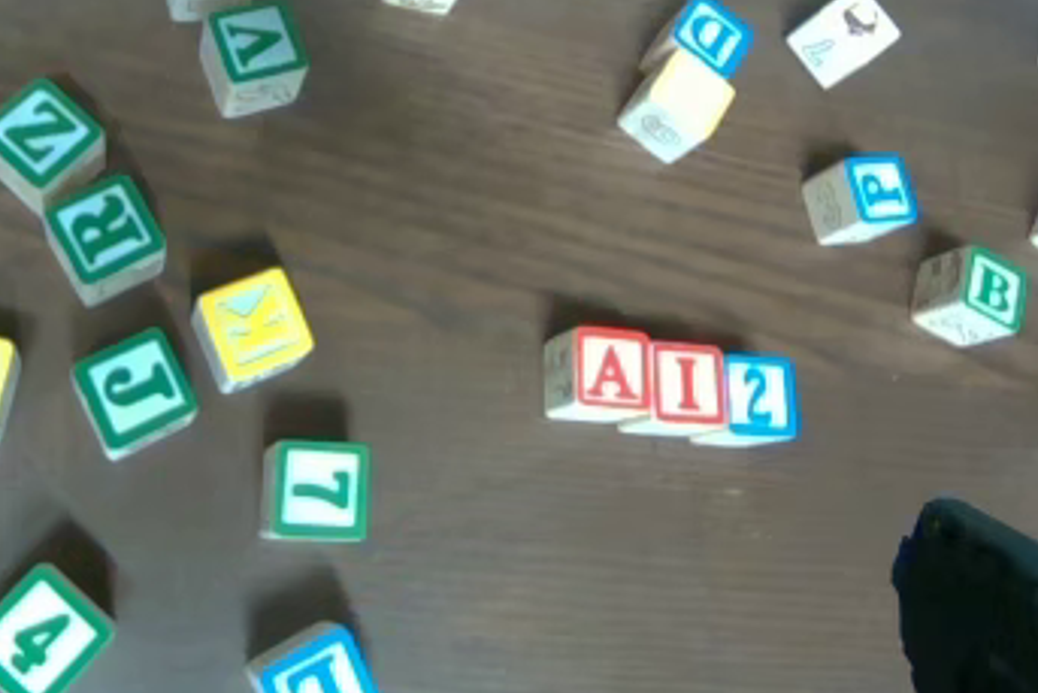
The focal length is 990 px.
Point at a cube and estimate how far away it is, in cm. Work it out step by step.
Position in the image: (249, 43)
Edge pixels: (242, 10), (266, 107)
Span in pixels = √((266 - 242)² + (107 - 10)²) = 100 px
Real span ≈ 3.6 cm
Distance from the camera = focal length · real span / span in pixels = 990 · 3.6 / 100 = 35.6 cm
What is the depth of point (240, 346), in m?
0.317
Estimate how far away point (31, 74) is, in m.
0.355
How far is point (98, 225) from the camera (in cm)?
31.6
